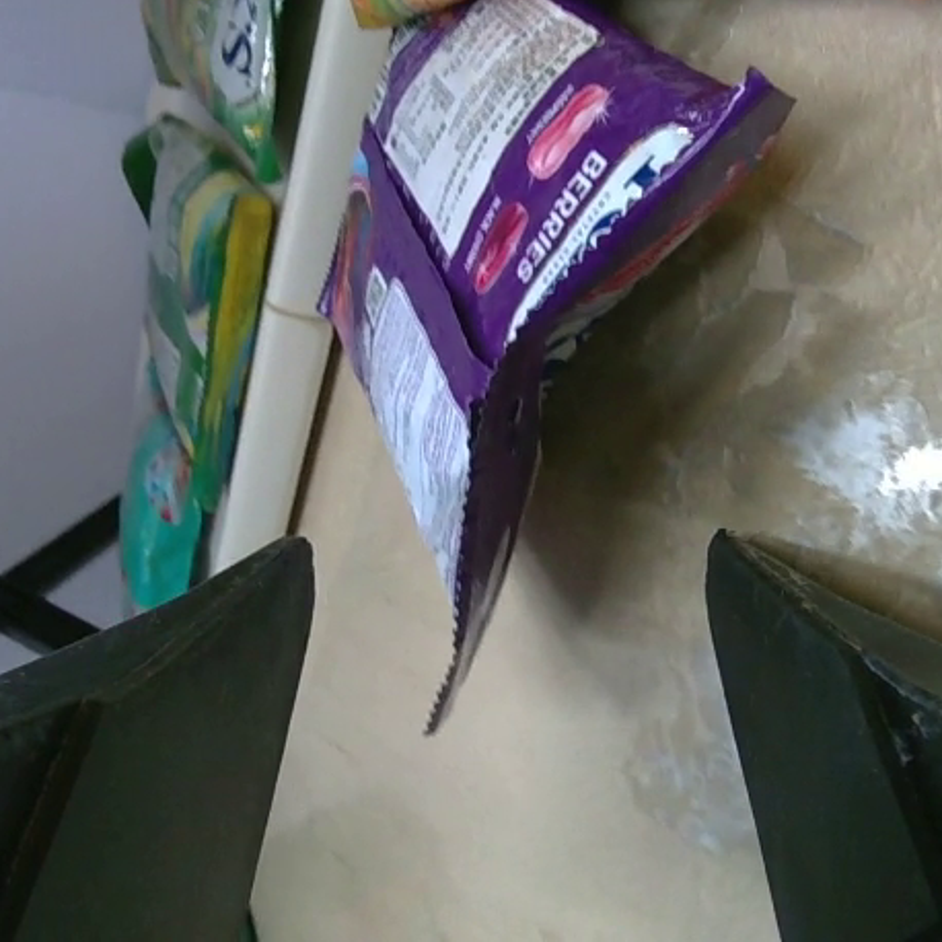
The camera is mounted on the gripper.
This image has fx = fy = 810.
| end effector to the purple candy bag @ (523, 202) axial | 0.04 m. |
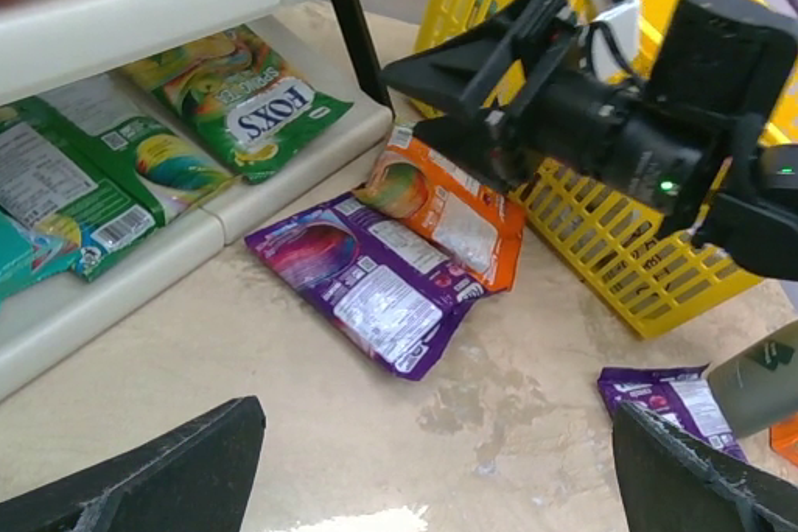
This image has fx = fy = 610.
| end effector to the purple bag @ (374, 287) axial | 0.24 m. |
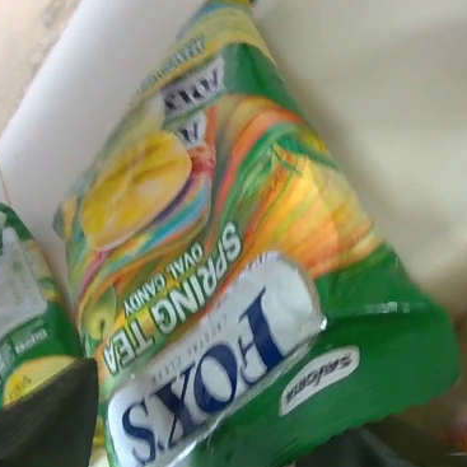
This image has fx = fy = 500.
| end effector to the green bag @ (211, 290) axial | 0.01 m. |
